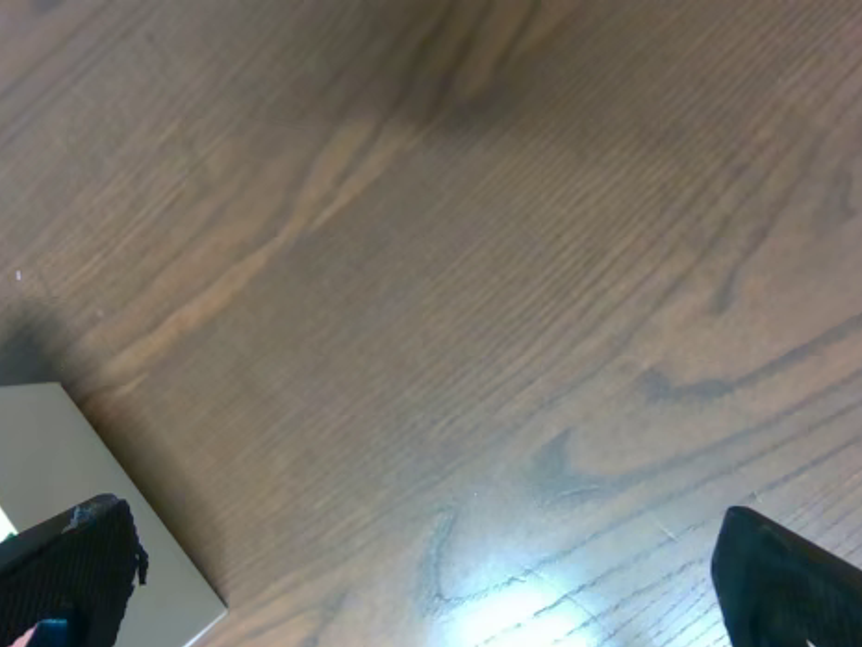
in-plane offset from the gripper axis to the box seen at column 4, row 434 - 231 millimetres to the left; 119 millimetres down
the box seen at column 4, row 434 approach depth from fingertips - 204 millimetres
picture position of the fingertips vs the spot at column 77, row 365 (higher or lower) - lower
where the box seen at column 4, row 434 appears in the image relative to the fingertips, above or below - above
